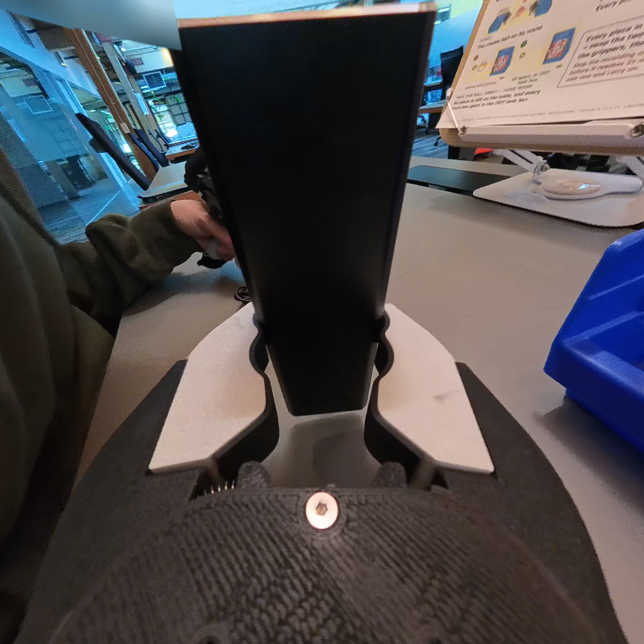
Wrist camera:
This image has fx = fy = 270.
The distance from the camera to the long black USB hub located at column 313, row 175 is 0.07 m.
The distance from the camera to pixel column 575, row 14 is 0.28 m.
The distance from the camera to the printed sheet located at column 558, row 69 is 0.29 m.
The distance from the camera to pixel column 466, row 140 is 0.38 m.
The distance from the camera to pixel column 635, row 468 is 0.14 m.
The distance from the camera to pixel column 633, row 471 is 0.14 m.
